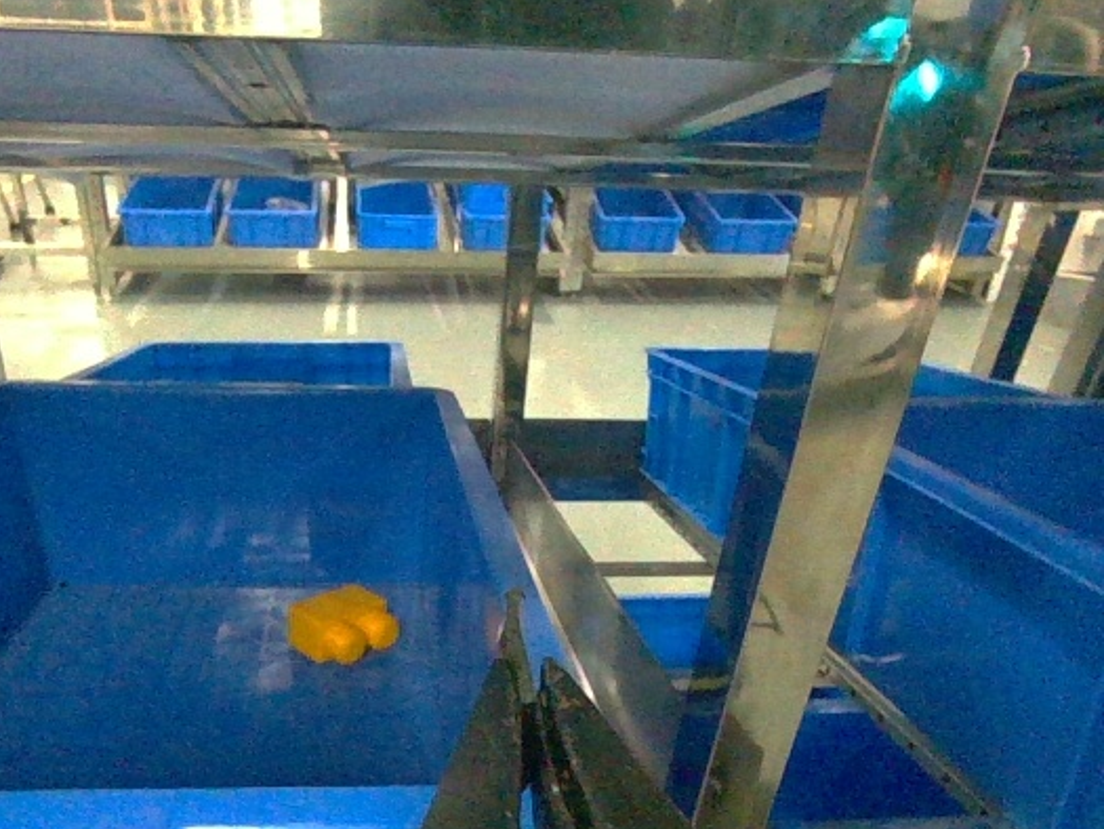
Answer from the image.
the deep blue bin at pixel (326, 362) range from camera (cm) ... 107.5
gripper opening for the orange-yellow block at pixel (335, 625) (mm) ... 72
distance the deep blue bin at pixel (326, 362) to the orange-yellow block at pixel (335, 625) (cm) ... 55.5
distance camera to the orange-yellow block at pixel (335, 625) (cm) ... 59.3
